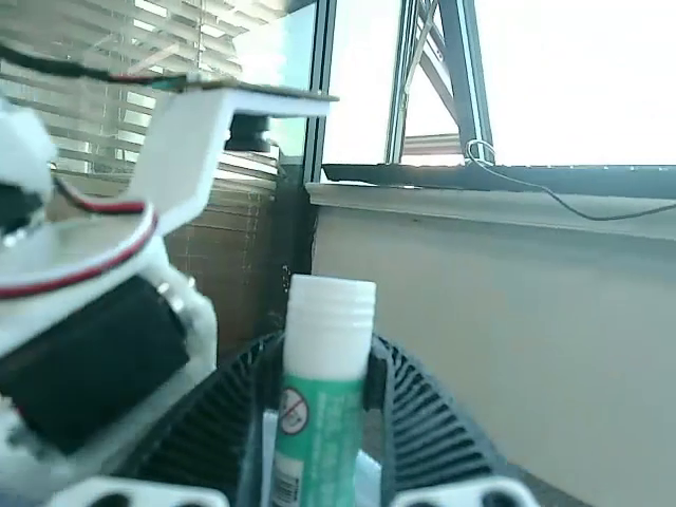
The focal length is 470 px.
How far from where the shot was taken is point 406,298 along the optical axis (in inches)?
23.15

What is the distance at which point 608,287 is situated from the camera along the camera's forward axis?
422 millimetres

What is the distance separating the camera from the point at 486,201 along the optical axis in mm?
477

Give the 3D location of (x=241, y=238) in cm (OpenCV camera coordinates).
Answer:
(-16.7, -2.4, 72.4)

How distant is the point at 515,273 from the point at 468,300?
65mm

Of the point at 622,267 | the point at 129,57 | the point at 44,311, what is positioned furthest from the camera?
the point at 129,57

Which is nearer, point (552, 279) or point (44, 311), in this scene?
point (44, 311)

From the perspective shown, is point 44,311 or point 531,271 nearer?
point 44,311

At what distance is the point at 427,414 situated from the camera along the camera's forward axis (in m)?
0.096

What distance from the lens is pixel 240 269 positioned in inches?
28.75

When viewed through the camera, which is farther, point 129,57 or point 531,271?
point 129,57

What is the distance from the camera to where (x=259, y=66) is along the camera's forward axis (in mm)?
740

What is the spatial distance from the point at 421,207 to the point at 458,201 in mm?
58

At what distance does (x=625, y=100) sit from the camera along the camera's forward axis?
48.2cm

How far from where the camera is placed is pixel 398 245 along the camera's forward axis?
0.593 meters

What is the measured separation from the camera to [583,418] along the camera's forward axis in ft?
1.447

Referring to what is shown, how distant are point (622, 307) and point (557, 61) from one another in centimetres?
28.2

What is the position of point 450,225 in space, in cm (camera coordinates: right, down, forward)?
(11.2, -3.2, 53.5)

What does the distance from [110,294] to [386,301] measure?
20.49 inches

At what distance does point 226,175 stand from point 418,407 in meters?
0.651

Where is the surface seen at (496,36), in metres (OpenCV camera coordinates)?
(0.174, -0.260, 0.572)

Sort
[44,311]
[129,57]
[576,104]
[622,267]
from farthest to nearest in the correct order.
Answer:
[129,57]
[576,104]
[622,267]
[44,311]

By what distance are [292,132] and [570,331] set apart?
1.606 ft
